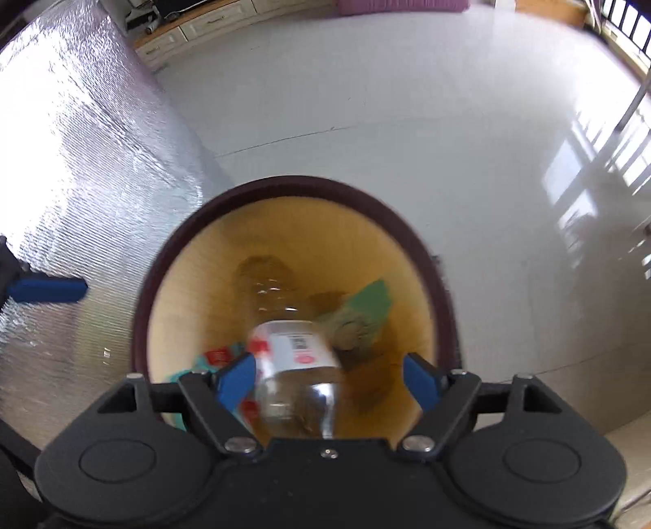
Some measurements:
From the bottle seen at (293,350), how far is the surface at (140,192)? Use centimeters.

My estimate is 30.3 centimeters.

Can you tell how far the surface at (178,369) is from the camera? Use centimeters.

24.7 centimeters.

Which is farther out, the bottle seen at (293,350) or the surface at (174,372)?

The surface at (174,372), by depth.

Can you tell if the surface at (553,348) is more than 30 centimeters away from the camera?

Yep

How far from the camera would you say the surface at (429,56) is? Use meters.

Roughly 0.949 meters from the viewpoint.

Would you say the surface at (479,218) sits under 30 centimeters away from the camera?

Nope

